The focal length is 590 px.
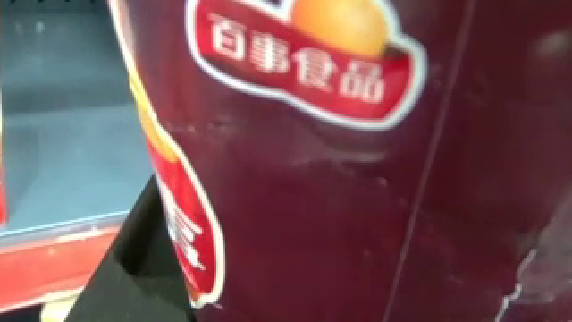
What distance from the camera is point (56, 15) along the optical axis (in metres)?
0.631

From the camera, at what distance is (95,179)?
18.43 inches

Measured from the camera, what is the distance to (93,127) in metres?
0.514

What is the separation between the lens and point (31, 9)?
2.027ft

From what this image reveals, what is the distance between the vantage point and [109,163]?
1.595 ft

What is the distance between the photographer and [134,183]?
1.562ft

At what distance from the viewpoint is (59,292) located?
0.431m
